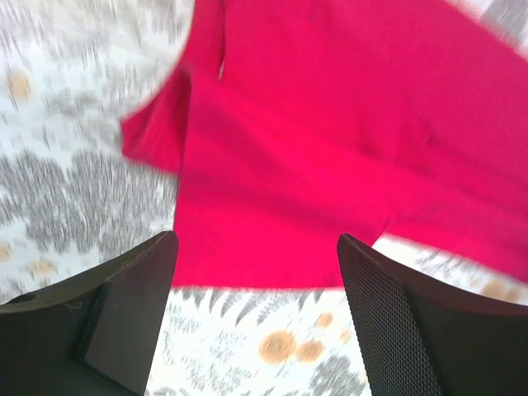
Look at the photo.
[request] Is the red cloth at pixel [360, 119] right of the gripper or left of it? Format: JSON
[reply] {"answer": "right"}
[request] How much more forward travel do the fingers need to be level with the red cloth at pixel [360, 119] (centimeters)? Format: JSON
[reply] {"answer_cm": 14.8}
